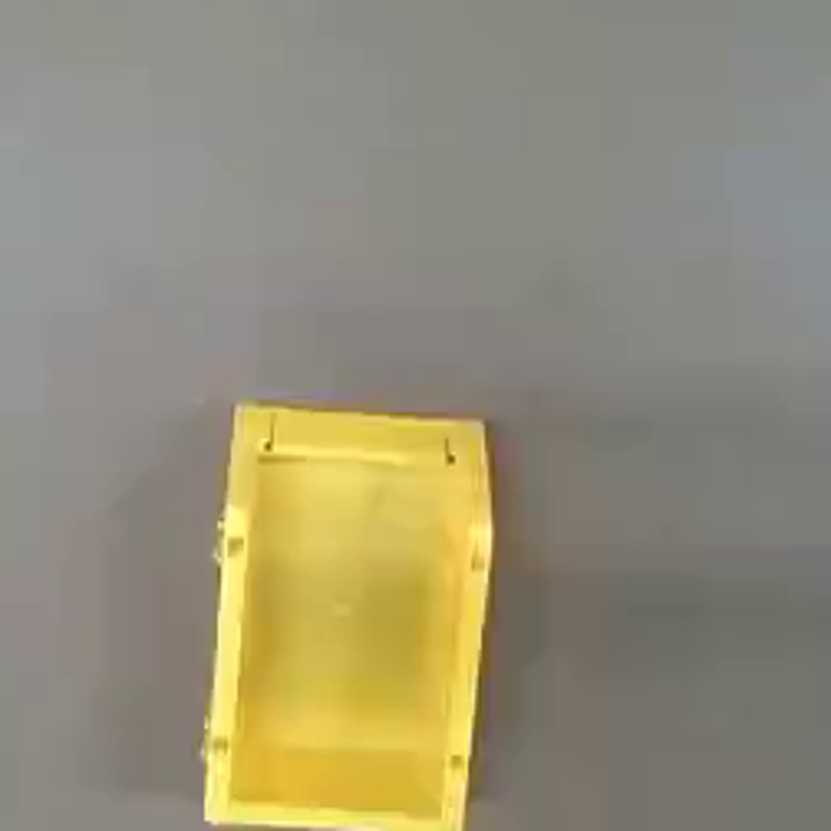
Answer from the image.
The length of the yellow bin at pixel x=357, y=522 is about 18.5 cm.
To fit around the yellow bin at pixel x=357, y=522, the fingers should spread 11.1 cm.
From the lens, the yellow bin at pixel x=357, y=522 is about 61.0 cm away.
